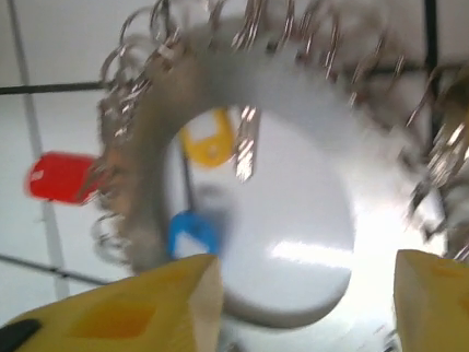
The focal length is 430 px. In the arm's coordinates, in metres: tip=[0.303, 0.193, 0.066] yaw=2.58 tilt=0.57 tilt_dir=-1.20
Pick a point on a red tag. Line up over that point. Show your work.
Red tag: pixel (58, 176)
Where the gripper would land: (381, 200)
Gap right in the picture ≈ -0.158 m
Gap up in the picture ≈ -0.007 m (measured parallel to the ground, though from here the point appears above the landing spot)
Picture right, in the arm's axes = (cos(yaw), sin(yaw)) = (cos(2.58), sin(2.58)) = (-0.846, 0.533)
Picture up, in the arm's axes = (-sin(yaw), cos(yaw)) = (-0.533, -0.846)
Move = gap right × picture right + gap up × picture up = -0.158 × (-0.846, 0.533) + (-0.007) × (-0.533, -0.846) = (0.137, -0.078) m
New position = tip + move = (0.303, 0.193) + (0.137, -0.078) = (0.440, 0.115) m
Length of the move = √(0.137² + (-0.078)²) = 0.158 m
Lined up to begin with (within 0.02 m)? 0.158 ≥ 0.02, so no
